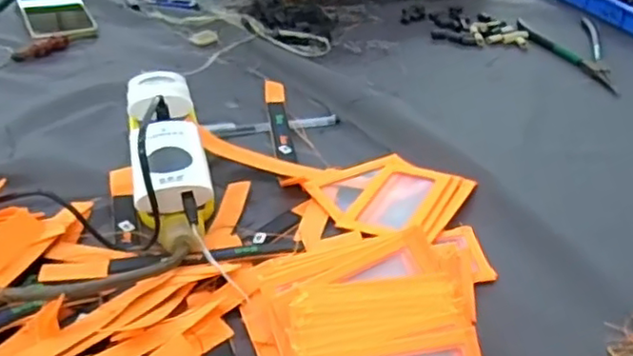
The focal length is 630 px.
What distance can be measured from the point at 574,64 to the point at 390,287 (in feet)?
1.670

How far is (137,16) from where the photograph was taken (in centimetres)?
89.3

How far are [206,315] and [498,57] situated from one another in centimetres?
55.0

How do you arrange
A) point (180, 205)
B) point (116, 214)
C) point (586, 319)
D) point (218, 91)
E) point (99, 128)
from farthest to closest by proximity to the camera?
point (218, 91)
point (99, 128)
point (116, 214)
point (180, 205)
point (586, 319)

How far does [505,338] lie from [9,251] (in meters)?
0.328

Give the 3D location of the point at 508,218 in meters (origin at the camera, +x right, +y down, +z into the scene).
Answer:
(0.158, 0.033, 0.502)

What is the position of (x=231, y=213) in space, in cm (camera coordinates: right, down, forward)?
(-6.6, 3.0, 52.8)

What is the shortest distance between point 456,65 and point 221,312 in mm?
492

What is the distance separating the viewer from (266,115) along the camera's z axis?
0.664m

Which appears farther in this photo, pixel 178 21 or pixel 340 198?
pixel 178 21

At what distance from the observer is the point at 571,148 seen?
0.592 meters

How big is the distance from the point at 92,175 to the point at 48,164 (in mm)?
49

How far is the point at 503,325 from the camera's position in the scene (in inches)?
16.67

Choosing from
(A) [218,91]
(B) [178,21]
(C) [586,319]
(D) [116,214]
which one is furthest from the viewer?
(B) [178,21]

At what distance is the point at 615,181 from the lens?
54.1 cm

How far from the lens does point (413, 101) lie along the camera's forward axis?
0.695 meters

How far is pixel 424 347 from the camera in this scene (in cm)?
36.4

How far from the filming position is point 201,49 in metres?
0.818

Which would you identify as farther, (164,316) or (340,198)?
(340,198)

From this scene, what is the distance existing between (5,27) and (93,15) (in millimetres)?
105

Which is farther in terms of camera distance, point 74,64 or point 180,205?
point 74,64

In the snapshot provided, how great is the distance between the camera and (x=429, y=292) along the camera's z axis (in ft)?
1.277

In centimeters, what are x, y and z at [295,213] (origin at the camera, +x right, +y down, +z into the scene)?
(-1.5, 3.0, 52.9)
